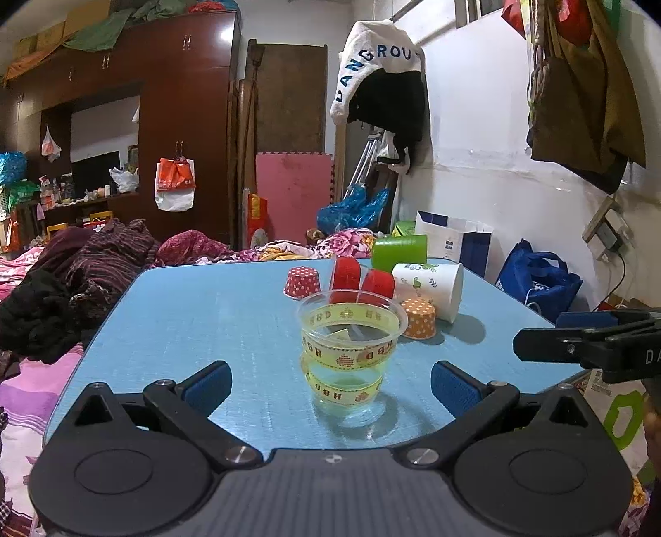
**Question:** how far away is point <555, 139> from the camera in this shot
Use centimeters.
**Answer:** 45.4cm

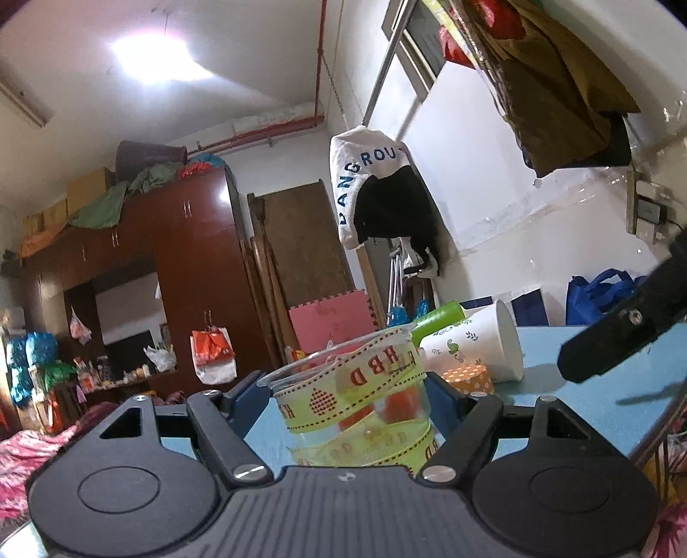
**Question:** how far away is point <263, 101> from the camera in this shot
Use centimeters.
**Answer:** 274.5cm

